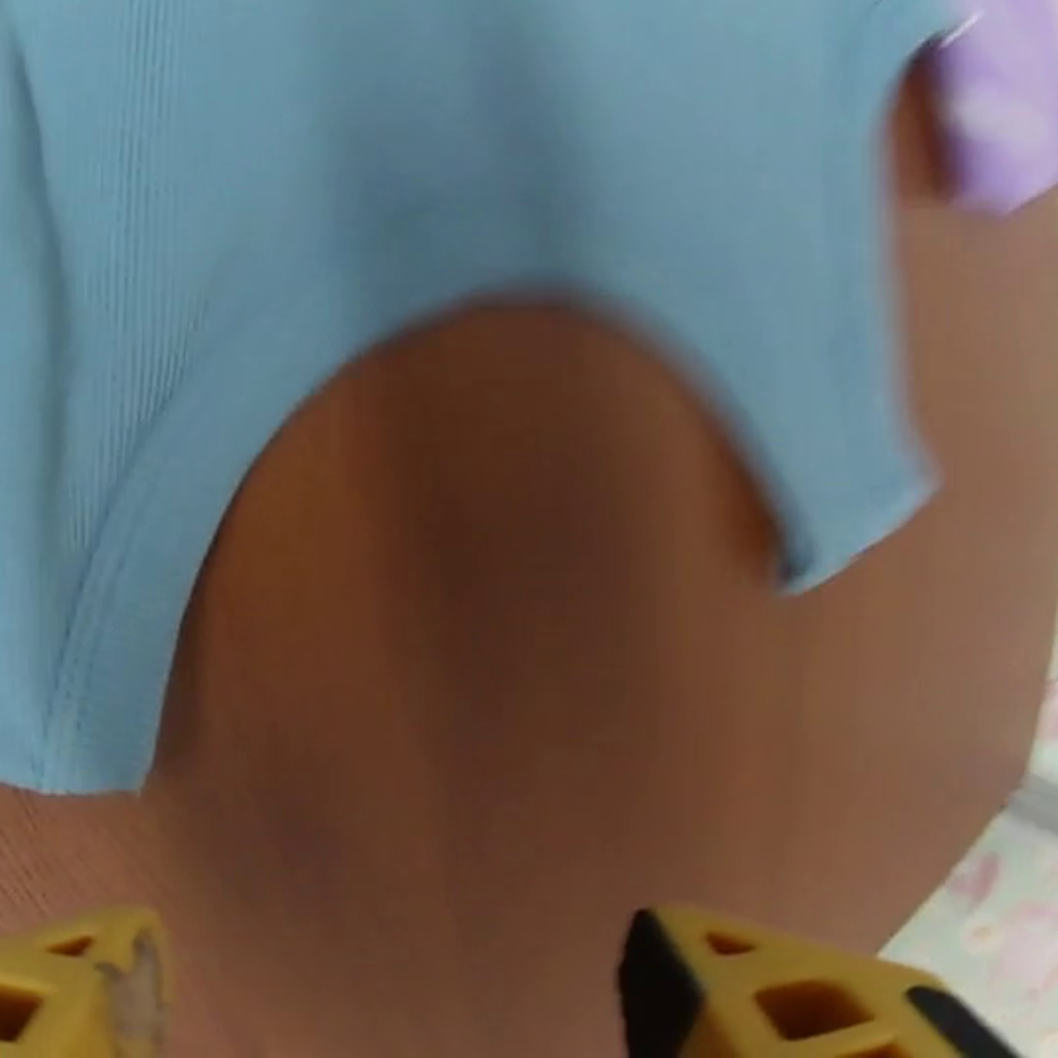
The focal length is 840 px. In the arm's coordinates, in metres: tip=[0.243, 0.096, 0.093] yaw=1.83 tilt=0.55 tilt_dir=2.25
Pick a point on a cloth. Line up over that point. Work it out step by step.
Cloth: pixel (342, 115)
Where the gripper would land: (234, 674)
Error right in the image ≈ 0.025 m
Error up in the image ≈ 0.105 m
Image right, in the arm's axes = (cos(yaw), sin(yaw)) = (cos(1.83), sin(1.83)) = (-0.256, 0.967)
Image up, in the arm's axes = (-sin(yaw), cos(yaw)) = (-0.967, -0.256)
Move = error right × image right + error up × image up = 0.025 × (-0.256, 0.967) + 0.105 × (-0.967, -0.256) = (-0.108, -0.003) m
Goal = tip + move = (0.243, 0.096) + (-0.108, -0.003) = (0.135, 0.093) m
Distance to move = √((-0.108)² + (-0.003)²) = 0.108 m
Lined up to begin with (within 0.02 m)? 0.108 ≥ 0.02, so no
